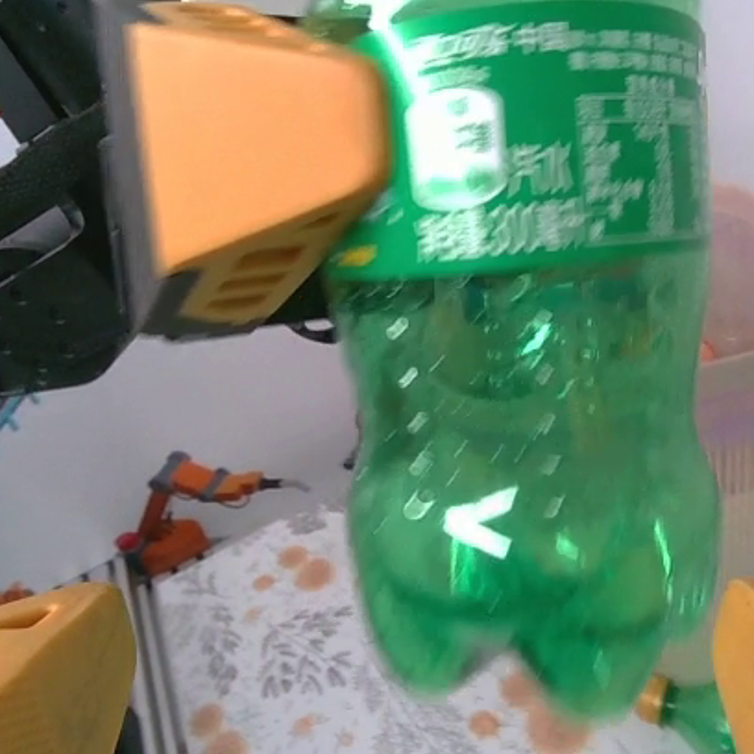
Query: In a list sorted by increasing x-coordinate, would an object exactly at the image centre come before or after the green bottle near (518, 291)?
1. after
2. before
Result: 2
Query: For the green bottle near (518, 291) to come early in a sideways sweep across the picture, which side should the sweep start on, left or right?
1. left
2. right
Result: 2
